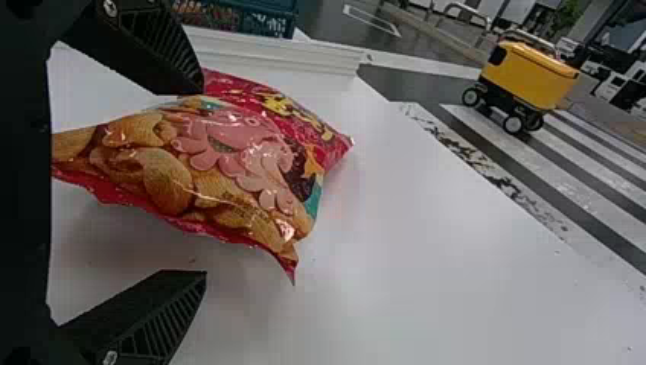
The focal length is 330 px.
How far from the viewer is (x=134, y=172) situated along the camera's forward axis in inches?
6.48

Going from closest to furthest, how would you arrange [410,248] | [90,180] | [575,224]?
[90,180] → [410,248] → [575,224]

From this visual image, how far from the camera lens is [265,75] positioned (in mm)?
484

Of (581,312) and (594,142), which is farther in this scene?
(594,142)

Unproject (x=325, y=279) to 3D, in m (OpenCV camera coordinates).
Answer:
(-0.002, 0.069, 0.232)

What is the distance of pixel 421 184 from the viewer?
1.242ft

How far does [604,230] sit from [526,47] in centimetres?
193.2

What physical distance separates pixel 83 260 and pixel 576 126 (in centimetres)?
560.1

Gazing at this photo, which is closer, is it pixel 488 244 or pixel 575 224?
pixel 488 244

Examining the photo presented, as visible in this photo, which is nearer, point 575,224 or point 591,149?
point 575,224

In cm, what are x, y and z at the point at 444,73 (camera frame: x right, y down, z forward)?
(154.6, -143.7, 440.0)

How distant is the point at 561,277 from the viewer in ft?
1.06

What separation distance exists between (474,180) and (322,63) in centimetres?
31.4

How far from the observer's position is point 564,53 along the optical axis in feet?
23.79

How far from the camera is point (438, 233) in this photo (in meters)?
0.32

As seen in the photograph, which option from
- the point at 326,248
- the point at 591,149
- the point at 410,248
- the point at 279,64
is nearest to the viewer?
the point at 326,248

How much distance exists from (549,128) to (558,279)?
4410mm

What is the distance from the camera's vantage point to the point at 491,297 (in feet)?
0.89

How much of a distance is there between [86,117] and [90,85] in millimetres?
63

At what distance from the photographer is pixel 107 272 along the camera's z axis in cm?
18.6

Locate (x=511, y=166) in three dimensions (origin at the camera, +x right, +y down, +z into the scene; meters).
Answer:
(1.436, -0.115, 2.585)

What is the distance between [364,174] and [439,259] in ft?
0.39

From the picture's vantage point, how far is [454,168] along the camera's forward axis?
44.2 cm
